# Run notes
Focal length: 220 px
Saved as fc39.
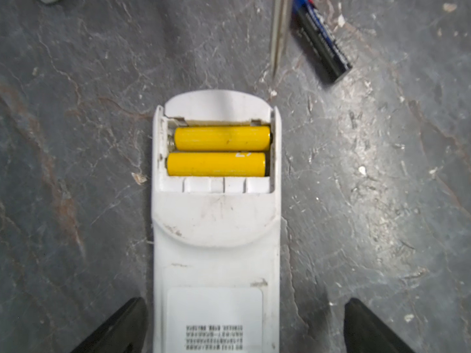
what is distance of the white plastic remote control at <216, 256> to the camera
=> It's 9.2 centimetres away.
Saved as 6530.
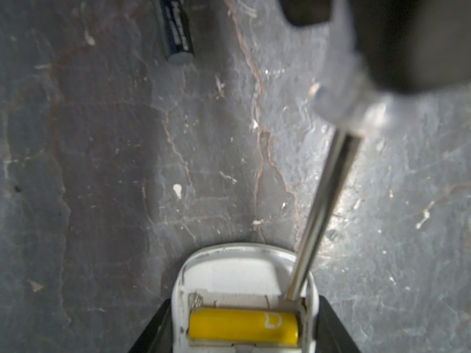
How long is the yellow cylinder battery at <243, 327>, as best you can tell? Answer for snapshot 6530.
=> 4.1 centimetres.
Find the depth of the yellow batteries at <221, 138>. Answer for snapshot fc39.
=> Close to 9.5 centimetres.
